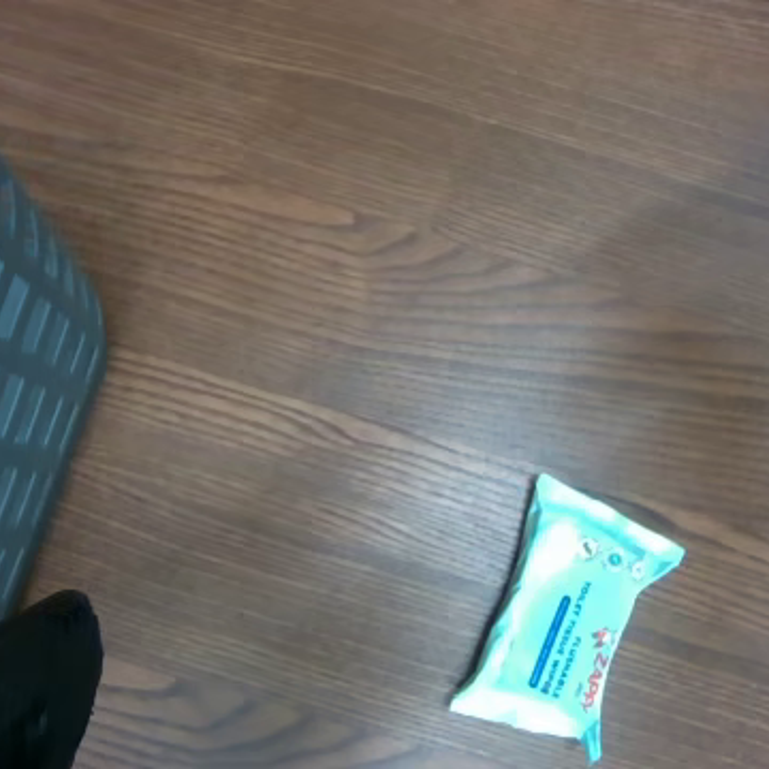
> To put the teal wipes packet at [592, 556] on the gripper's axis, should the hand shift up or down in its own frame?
Down.
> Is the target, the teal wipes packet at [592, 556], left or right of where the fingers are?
Right.
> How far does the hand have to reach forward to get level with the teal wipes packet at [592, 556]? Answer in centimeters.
Approx. 22.4 cm.
